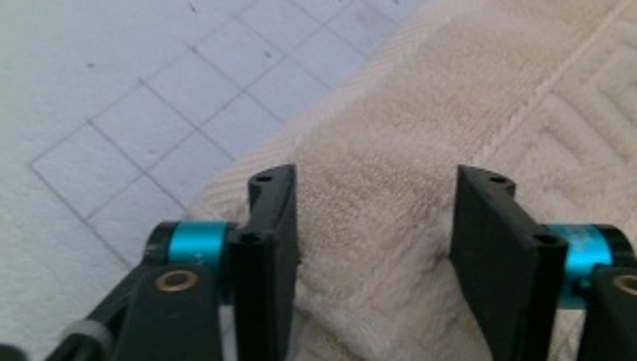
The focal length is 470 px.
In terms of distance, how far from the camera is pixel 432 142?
5.04 inches

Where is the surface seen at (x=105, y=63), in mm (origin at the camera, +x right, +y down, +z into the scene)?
(-65, -36, 143)

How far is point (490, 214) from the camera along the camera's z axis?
84 mm

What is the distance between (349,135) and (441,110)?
33 millimetres

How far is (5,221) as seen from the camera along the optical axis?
0.12 metres

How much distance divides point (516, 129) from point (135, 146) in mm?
112

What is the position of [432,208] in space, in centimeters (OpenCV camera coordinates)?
(2.8, 0.7, 11.3)

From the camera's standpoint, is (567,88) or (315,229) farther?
(567,88)

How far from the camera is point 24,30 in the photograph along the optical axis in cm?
14.6

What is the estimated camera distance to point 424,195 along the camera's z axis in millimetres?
114

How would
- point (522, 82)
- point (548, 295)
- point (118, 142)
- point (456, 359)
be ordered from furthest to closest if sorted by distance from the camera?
1. point (522, 82)
2. point (118, 142)
3. point (456, 359)
4. point (548, 295)

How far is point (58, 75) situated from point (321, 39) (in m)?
0.08

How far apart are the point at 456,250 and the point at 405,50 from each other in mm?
83

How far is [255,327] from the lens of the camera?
7.4 centimetres

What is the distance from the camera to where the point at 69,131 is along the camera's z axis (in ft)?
0.43

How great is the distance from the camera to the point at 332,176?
114 millimetres

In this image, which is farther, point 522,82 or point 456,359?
point 522,82

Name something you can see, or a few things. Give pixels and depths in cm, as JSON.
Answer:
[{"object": "towel", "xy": [573, 63], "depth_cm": 16.2}]
